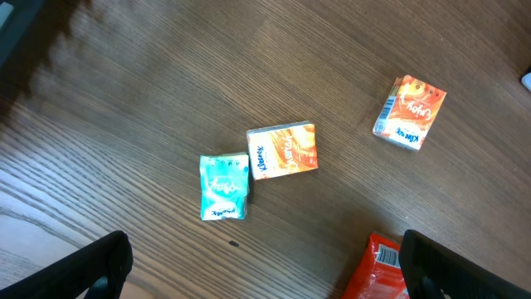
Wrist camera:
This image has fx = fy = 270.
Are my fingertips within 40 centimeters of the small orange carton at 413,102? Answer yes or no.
Yes.
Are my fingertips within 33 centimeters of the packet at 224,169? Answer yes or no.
Yes.
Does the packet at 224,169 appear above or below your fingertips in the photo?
Above.
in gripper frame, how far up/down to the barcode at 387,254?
Down: 18.6 centimeters.
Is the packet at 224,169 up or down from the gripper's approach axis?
Down.
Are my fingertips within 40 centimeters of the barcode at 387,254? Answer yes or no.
Yes.
